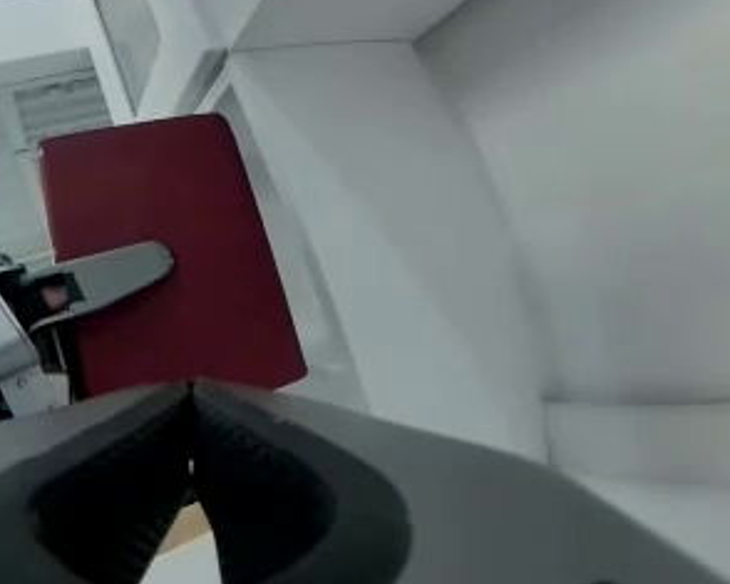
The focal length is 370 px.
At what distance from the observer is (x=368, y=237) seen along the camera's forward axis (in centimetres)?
28.6

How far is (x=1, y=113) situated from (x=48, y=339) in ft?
7.883

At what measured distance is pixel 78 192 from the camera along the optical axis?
194 millimetres

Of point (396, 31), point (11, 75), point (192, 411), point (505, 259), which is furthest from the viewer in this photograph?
point (11, 75)

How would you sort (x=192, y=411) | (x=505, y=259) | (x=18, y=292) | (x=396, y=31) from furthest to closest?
1. (x=505, y=259)
2. (x=396, y=31)
3. (x=18, y=292)
4. (x=192, y=411)

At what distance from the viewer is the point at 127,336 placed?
20.9 cm

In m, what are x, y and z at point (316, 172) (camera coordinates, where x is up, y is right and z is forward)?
(0.083, -0.031, 0.259)

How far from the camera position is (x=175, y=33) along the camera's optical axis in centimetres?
22.3

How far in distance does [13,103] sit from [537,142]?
8.117 feet

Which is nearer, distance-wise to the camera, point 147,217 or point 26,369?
point 26,369

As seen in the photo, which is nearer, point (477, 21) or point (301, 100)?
point (301, 100)

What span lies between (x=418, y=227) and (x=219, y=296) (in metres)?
0.170

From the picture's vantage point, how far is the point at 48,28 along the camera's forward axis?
102.8 centimetres

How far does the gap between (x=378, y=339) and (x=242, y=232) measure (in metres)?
0.126

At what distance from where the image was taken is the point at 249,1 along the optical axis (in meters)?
0.183

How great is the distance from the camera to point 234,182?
0.880 ft

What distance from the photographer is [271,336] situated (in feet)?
0.904

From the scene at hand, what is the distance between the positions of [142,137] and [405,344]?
253 millimetres

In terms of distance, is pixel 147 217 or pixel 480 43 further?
pixel 480 43

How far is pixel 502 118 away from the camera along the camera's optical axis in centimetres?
36.4

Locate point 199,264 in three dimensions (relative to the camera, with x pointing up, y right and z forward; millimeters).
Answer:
(16, -111, 244)

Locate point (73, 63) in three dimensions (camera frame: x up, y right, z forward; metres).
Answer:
(1.113, -1.347, 1.210)

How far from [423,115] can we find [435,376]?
228mm
